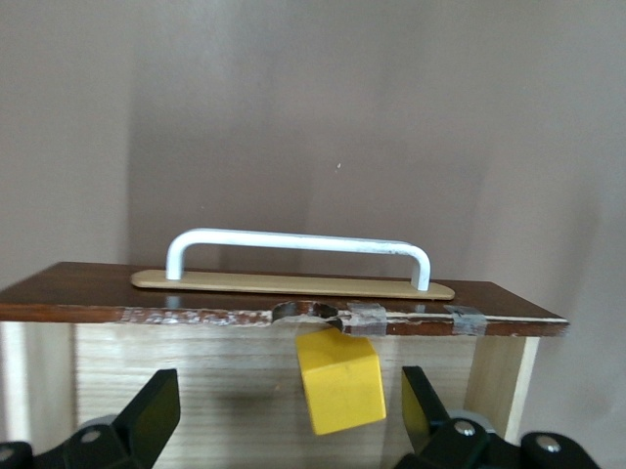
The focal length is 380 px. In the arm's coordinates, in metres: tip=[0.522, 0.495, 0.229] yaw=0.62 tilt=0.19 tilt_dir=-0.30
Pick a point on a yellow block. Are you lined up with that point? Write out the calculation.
Yellow block: at (339, 365)
Where the gripper would land: (284, 319)
Offset right in the image ≈ 0.032 m
Offset up in the image ≈ -0.035 m
Image right, in the arm's axes = (cos(yaw), sin(yaw)) = (cos(0.62), sin(0.62)) = (0.814, 0.581)
Image up, in the arm's axes = (-sin(yaw), cos(yaw)) = (-0.581, 0.814)
Move = offset right · image right + offset up · image up = 0.032 · (0.814, 0.581) + (-0.035) · (-0.581, 0.814) = (0.046, -0.010) m
Goal = tip + move = (0.522, 0.495) + (0.046, -0.010) = (0.568, 0.485) m
Length of the move = √(0.046² + (-0.010)²) = 0.047 m
Lined up (within 0.02 m)? 0.047 ≥ 0.02, so no
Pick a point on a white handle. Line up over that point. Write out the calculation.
White handle: at (201, 234)
Where the gripper would land: (284, 319)
Offset right in the image ≈ -0.046 m
Offset up in the image ≈ 0.044 m
Image right, in the arm's axes = (cos(yaw), sin(yaw)) = (cos(0.62), sin(0.62)) = (0.814, 0.581)
Image up, in the arm's axes = (-sin(yaw), cos(yaw)) = (-0.581, 0.814)
Move = offset right · image right + offset up · image up = -0.046 · (0.814, 0.581) + 0.044 · (-0.581, 0.814) = (-0.063, 0.009) m
Goal = tip + move = (0.522, 0.495) + (-0.063, 0.009) = (0.459, 0.504) m
Length of the move = √((-0.063)² + 0.009²) = 0.064 m
Already lined up (within 0.02 m)? 0.064 ≥ 0.02, so no
